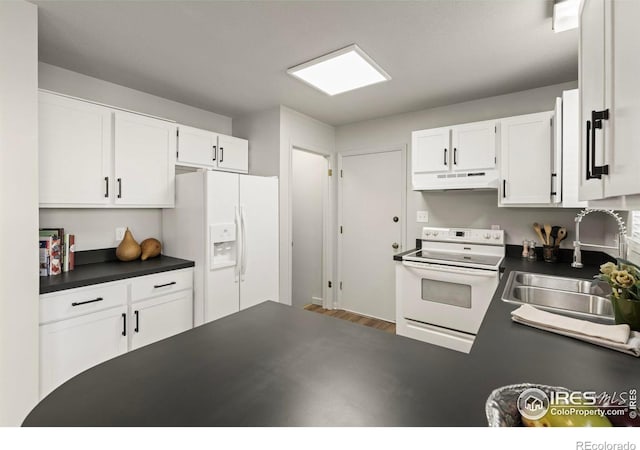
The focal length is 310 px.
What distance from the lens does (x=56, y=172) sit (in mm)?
2090

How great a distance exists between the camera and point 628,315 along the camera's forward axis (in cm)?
110

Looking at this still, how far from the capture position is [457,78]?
2568 mm

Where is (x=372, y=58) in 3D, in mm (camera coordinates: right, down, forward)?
(384, -1219, 2232)

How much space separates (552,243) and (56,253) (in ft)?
12.8

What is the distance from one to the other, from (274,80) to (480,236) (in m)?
2.38

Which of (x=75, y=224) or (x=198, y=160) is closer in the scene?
(x=75, y=224)

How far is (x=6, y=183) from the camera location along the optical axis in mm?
1591

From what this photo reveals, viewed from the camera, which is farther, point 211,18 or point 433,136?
point 433,136

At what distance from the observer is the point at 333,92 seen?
2.75 meters

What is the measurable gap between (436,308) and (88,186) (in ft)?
9.52

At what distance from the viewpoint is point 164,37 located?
77.2 inches

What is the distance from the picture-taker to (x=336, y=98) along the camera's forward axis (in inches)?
120

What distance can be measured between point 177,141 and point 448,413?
2902mm

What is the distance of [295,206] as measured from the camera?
4098mm

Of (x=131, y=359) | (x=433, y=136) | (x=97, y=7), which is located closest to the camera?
(x=131, y=359)

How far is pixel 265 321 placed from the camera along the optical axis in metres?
1.20

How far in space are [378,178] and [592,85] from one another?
107 inches

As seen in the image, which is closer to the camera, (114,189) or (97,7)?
(97,7)

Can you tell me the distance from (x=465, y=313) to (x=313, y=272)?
7.07ft

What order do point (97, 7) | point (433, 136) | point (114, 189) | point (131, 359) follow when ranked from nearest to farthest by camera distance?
point (131, 359), point (97, 7), point (114, 189), point (433, 136)

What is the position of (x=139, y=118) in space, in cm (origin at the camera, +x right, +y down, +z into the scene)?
(-149, -88, 252)

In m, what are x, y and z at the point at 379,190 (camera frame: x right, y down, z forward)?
(0.73, -0.42, 3.74)
